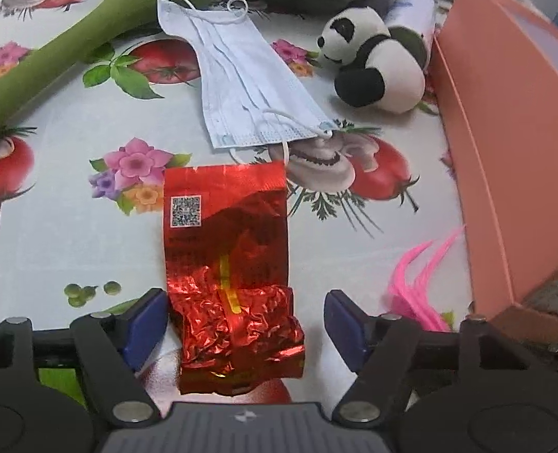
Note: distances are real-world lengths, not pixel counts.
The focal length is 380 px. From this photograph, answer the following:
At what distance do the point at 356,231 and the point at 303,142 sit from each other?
75 millimetres

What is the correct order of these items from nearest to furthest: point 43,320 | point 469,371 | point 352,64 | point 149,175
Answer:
point 469,371, point 43,320, point 149,175, point 352,64

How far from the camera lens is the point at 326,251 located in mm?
210

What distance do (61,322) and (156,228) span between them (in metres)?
0.069

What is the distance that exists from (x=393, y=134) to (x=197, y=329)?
222mm

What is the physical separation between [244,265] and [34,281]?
101 mm

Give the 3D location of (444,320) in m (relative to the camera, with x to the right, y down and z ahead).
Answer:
(0.093, 0.053, 0.196)

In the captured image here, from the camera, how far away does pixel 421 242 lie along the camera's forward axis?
0.752ft

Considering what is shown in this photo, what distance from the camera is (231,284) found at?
0.528 ft

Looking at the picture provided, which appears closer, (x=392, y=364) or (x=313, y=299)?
(x=392, y=364)

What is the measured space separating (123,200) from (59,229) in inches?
1.52

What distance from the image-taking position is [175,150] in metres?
0.226

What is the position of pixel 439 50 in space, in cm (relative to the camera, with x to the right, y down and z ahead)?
(17.6, -18.6, 35.7)

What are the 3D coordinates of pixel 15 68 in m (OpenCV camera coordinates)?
(-0.176, -0.106, 0.197)

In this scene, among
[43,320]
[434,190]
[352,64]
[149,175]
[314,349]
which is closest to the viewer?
[43,320]

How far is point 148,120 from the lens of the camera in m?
0.235

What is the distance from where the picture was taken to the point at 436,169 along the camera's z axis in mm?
278

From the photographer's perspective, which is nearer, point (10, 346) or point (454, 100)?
point (10, 346)

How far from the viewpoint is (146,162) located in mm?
215

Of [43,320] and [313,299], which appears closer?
[43,320]

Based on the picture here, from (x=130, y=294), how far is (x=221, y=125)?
0.127 metres

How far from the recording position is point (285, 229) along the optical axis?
0.164 meters

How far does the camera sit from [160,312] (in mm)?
135
